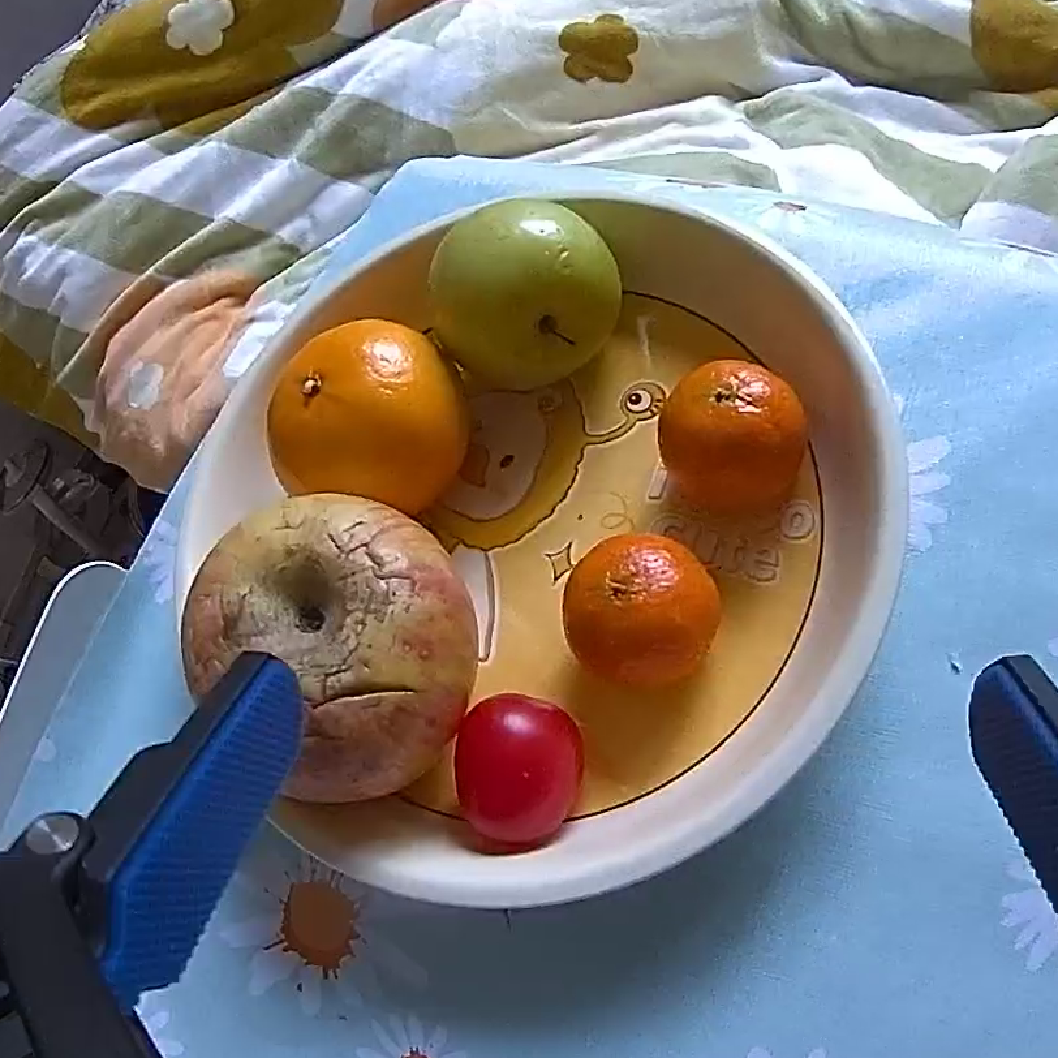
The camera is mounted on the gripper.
A gripper closing on the green apple at (521,279) needs an opening of about 2.1 in.
The z-distance from the camera to the green apple at (521,279) is 8.2 in.
The camera sees the small red tomato at (514,751) at a depth of 6.5 in.
